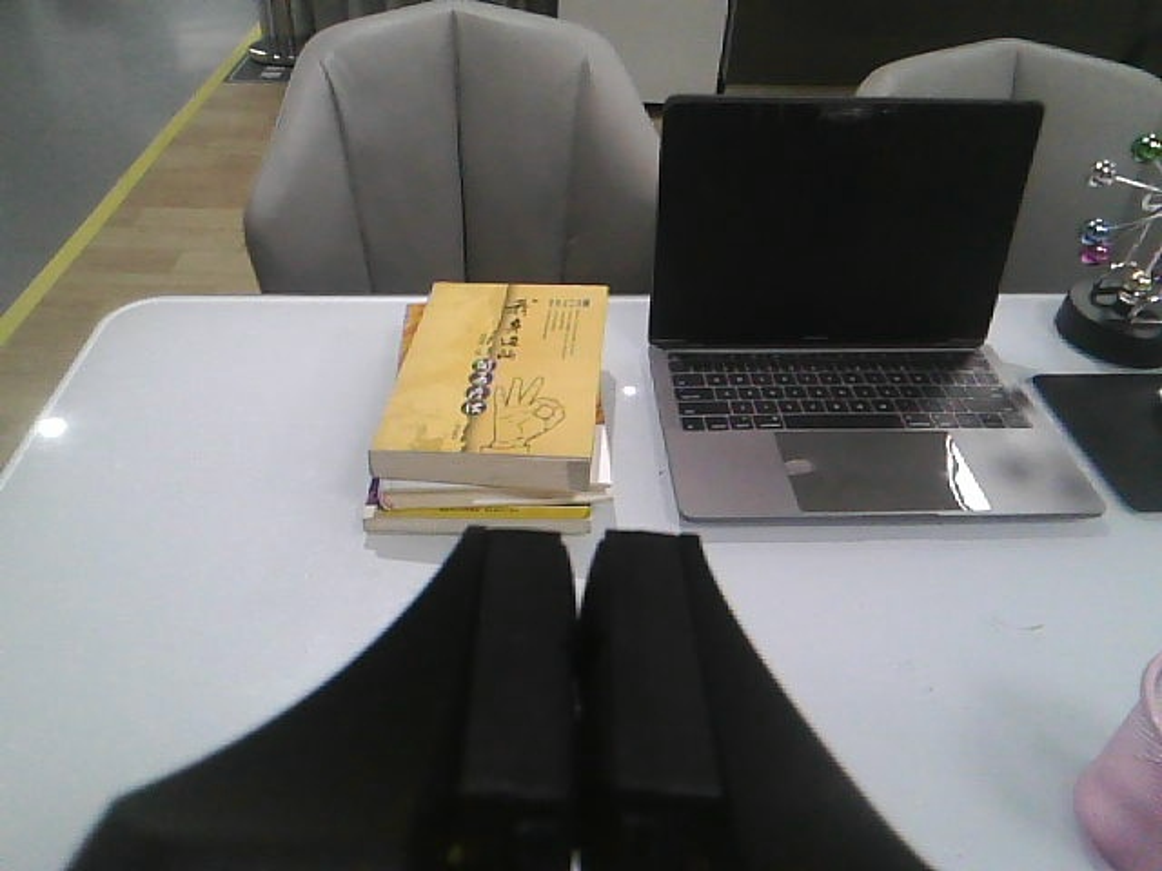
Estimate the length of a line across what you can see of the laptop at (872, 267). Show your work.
True size: about 31.8 cm
Endpoints: (870, 99), (877, 516)
Size in pixels = sqrt((877 - 870)^2 + (516 - 99)^2) = 417 px
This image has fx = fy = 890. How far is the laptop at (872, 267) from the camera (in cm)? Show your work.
Depth = focal length * true size / size in pixels = 890 * 31.8 / 417 = 67.9 cm
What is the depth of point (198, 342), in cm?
76.7
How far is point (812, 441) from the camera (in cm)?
67.6
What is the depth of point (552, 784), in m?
0.072
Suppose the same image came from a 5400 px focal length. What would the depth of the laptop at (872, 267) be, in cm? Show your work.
Depth = focal length * true size / size in pixels = 5400 * 31.8 / 417 = 411.8 cm
